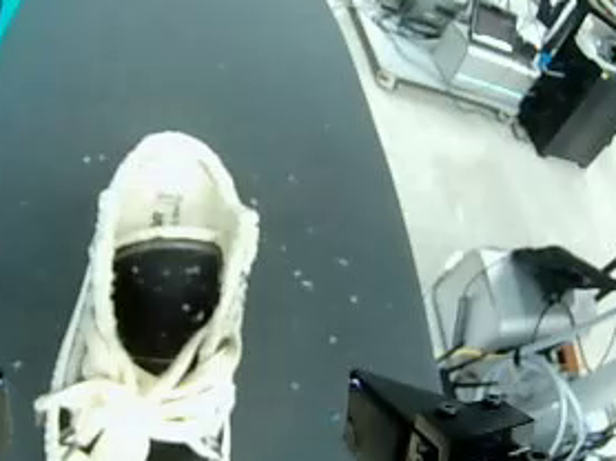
The distance from the camera to the insole at 169,295 comes out to 0.22 metres.
A string stretched from point 300,127 to the insole at 169,295 would measure 0.26 metres.
In this image, the depth of point 80,238 is roughly 0.29 metres.
From where the picture was taken, point 105,446 is about 0.18 metres away.
Point 255,282 appears at a camera distance of 0.33 metres.
The distance between the lens and point 488,293 is 1.03 metres.
The distance from point 488,293 to point 295,295 is 0.83 metres.
Point 300,127 lies at roughly 0.44 metres from the camera.
